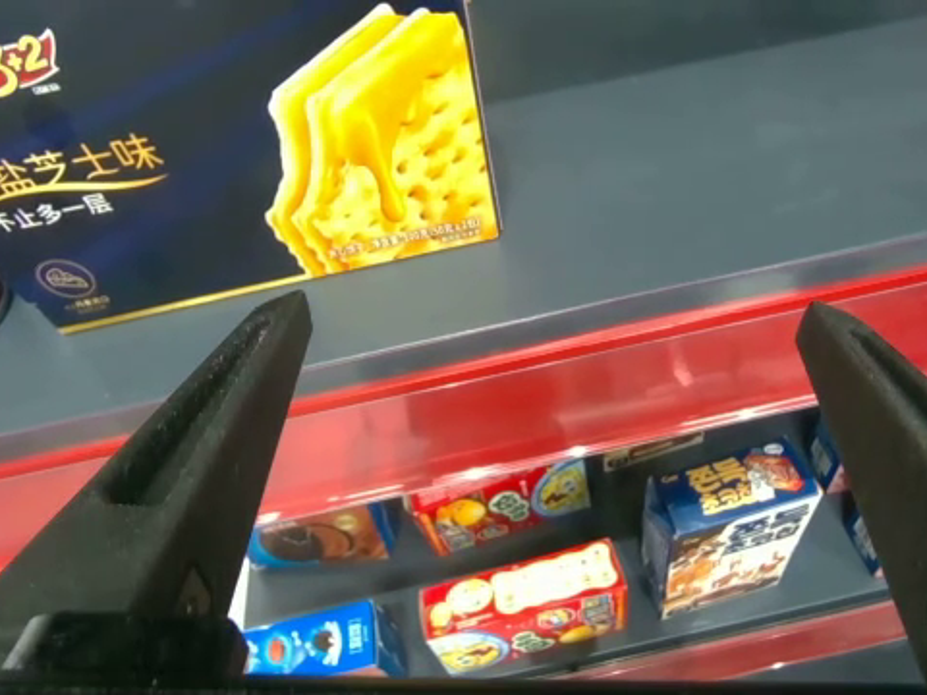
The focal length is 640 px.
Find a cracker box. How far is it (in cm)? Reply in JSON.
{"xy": [518, 609], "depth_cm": 44.3}
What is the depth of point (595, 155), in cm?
24.6
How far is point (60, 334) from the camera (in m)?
0.216
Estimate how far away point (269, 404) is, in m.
0.105
